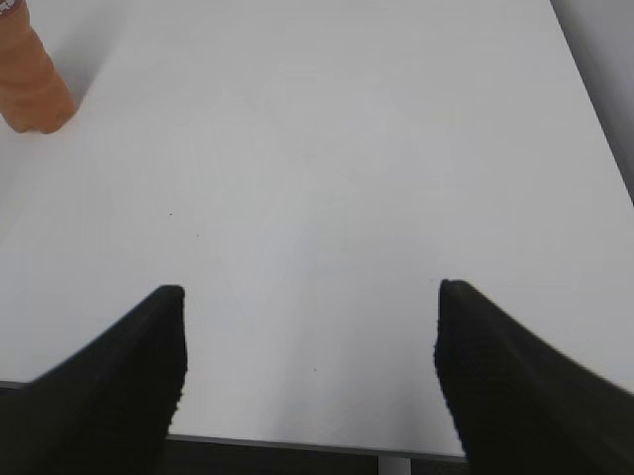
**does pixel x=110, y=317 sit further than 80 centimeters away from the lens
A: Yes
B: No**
B

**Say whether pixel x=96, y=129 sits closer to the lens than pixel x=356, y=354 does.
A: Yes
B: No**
B

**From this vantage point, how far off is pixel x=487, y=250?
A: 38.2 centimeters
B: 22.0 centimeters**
A

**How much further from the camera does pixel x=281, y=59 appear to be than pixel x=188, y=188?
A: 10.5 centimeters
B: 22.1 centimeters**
A

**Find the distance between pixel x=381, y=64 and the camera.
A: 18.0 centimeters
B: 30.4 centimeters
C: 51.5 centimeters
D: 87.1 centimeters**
C

